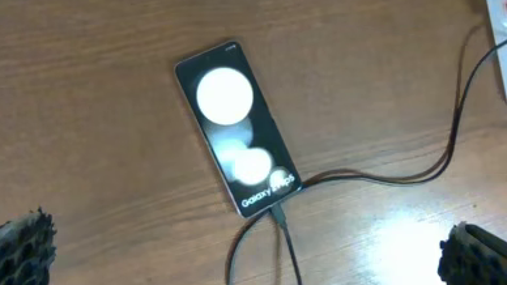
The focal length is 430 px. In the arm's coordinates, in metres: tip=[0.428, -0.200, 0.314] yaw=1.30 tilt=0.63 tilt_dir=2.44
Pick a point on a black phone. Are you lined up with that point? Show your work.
Black phone: pixel (217, 79)
Spot straight below the gripper: (156, 162)
Error right in the picture ≈ 0.054 m
Error up in the picture ≈ 0.081 m
Picture right, in the arm's axes = (cos(yaw), sin(yaw)) = (cos(1.30), sin(1.30)) = (0.267, 0.964)
Picture up, in the arm's axes = (-sin(yaw), cos(yaw)) = (-0.964, 0.267)
Move = error right · picture right + error up · picture up = 0.054 · (0.267, 0.964) + 0.081 · (-0.964, 0.267) = (-0.064, 0.074) m
Goal = tip + move = (0.428, -0.200) + (-0.064, 0.074) = (0.364, -0.126) m
Length of the move = √((-0.064)² + 0.074²) = 0.098 m
Lined up (within 0.02 m)? 0.098 ≥ 0.02, so no
